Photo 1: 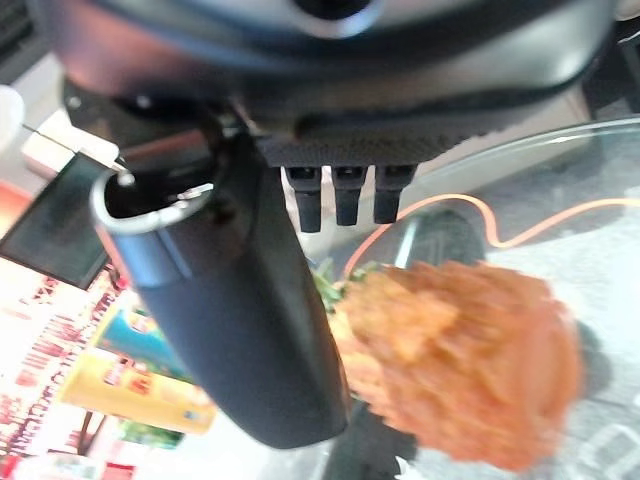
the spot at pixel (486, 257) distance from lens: 25 cm.
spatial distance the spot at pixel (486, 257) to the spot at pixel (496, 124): 23 cm.
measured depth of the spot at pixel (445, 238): 30 cm.
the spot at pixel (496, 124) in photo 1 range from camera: 6 cm.
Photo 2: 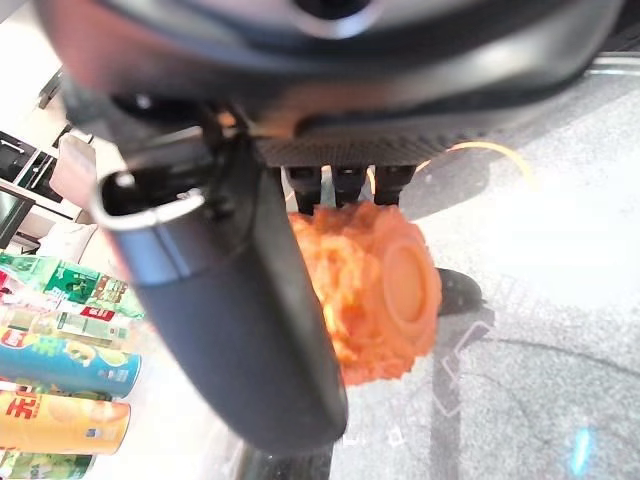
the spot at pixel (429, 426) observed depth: 17 cm.
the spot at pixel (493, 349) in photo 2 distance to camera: 16 cm.
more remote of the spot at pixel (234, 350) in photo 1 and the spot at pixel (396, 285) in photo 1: The spot at pixel (396, 285) in photo 1.
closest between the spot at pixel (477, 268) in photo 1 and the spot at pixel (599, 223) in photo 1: The spot at pixel (477, 268) in photo 1.
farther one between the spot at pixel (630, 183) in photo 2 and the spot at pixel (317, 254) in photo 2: The spot at pixel (630, 183) in photo 2.
